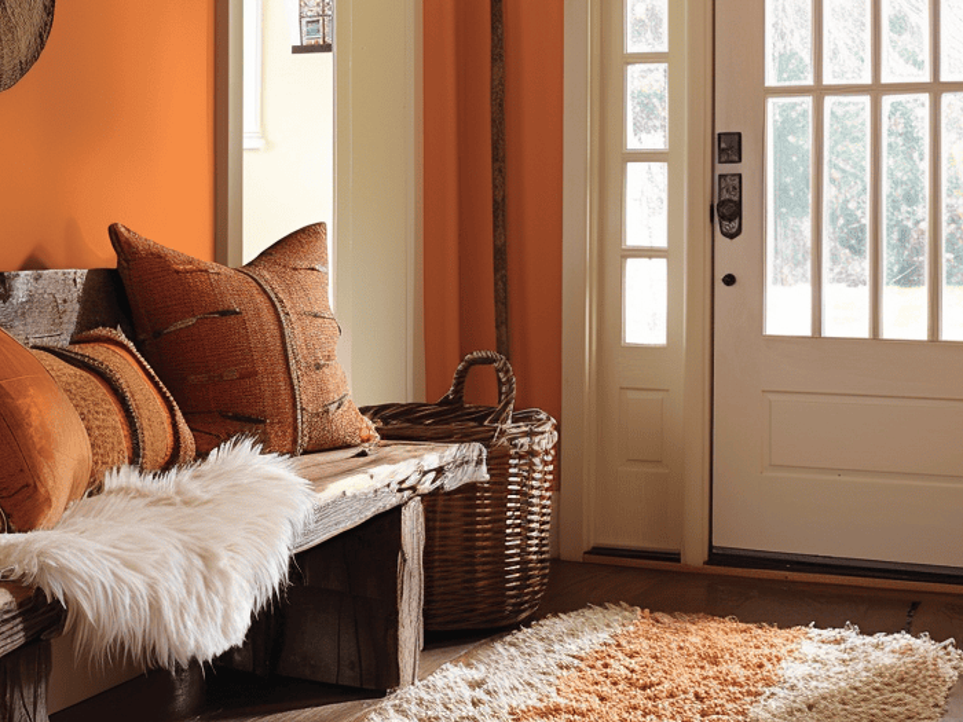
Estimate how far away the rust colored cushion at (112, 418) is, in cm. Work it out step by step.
Edge pixels: (91, 330), (152, 471)
True size ≈ 24.2 cm
Size in the image = √((152 − 91)² + (471 − 330)²) = 154 px
Focal length ≈ 1400 px
Distance from the camera = focal length × true size / size in the image = 1400 × 24.2 / 154 = 220.0 cm
